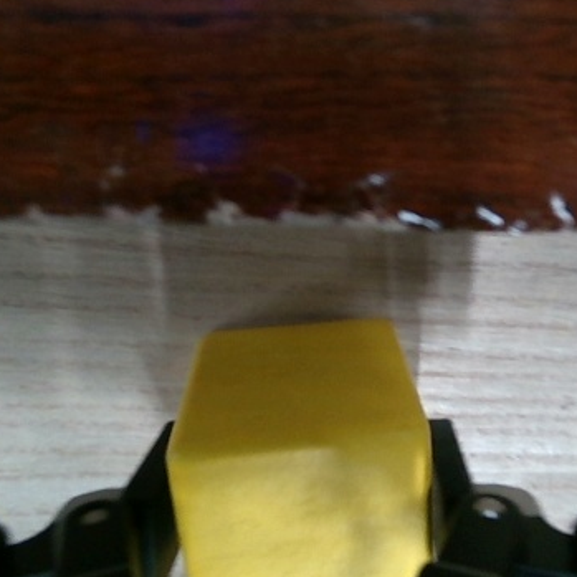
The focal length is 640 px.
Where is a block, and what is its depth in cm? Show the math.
Position in the image: (301, 445)
Edges: (169, 465), (430, 465)
Size in the image = 430 − 169 = 261 px
True size ≈ 4.8 cm
Depth = focal length × true size / size in the image = 640 × 4.8 / 261 = 11.8 cm
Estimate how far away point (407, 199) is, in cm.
7.0
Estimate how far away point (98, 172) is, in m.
0.066
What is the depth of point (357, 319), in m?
0.166
